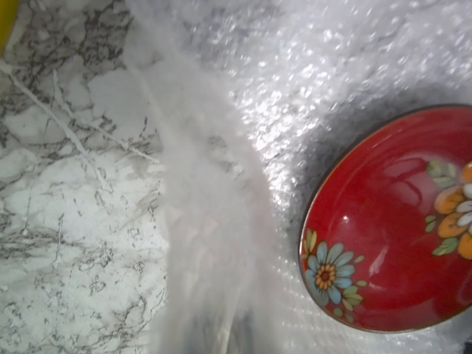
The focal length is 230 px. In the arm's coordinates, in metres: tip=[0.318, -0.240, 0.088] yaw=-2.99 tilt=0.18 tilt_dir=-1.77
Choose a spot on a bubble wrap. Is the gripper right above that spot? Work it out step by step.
Bubble wrap: pixel (291, 59)
Going straight down, the gripper lands at: (213, 222)
Offset right in the picture ~ 0.048 m
Offset up in the picture ~ 0.102 m
Picture right, in the arm's axes = (cos(yaw), sin(yaw)) = (cos(-2.99), sin(-2.99)) = (-0.989, -0.151)
Picture up, in the arm's axes = (-sin(yaw), cos(yaw)) = (0.151, -0.989)
Move = offset right * picture right + offset up * picture up = 0.048 * (-0.989, -0.151) + 0.102 * (0.151, -0.989) = (-0.032, -0.108) m
Goal = tip + move = (0.318, -0.240) + (-0.032, -0.108) = (0.286, -0.348) m
Distance to move = sqrt((-0.032)**2 + (-0.108)**2) = 0.113 m
Lined up (within 0.02 m)? 0.113 >= 0.02, so no
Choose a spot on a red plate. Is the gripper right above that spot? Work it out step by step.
Red plate: pixel (422, 212)
Going straight down, the gripper lands at: (213, 222)
Offset right in the picture ~ 0.146 m
Offset up in the picture ~ 0.010 m
Picture right, in the arm's axes = (cos(yaw), sin(yaw)) = (cos(-2.99), sin(-2.99)) = (-0.989, -0.151)
Picture up, in the arm's axes = (-sin(yaw), cos(yaw)) = (0.151, -0.989)
Move = offset right * picture right + offset up * picture up = 0.146 * (-0.989, -0.151) + 0.010 * (0.151, -0.989) = (-0.143, -0.032) m
Goal = tip + move = (0.318, -0.240) + (-0.143, -0.032) = (0.175, -0.272) m
Distance to move = sqrt((-0.143)**2 + (-0.032)**2) = 0.147 m
Lined up (within 0.02 m)? 0.147 >= 0.02, so no
